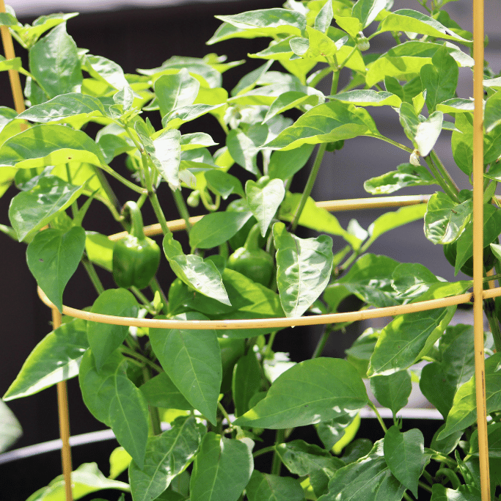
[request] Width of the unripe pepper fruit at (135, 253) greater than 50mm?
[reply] No
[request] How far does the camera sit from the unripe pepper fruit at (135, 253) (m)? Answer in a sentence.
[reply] The range from the camera to the unripe pepper fruit at (135, 253) is 0.74m.
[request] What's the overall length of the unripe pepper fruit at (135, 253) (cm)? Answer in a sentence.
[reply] In the real world, the longest dimension of the unripe pepper fruit at (135, 253) is about 6cm.
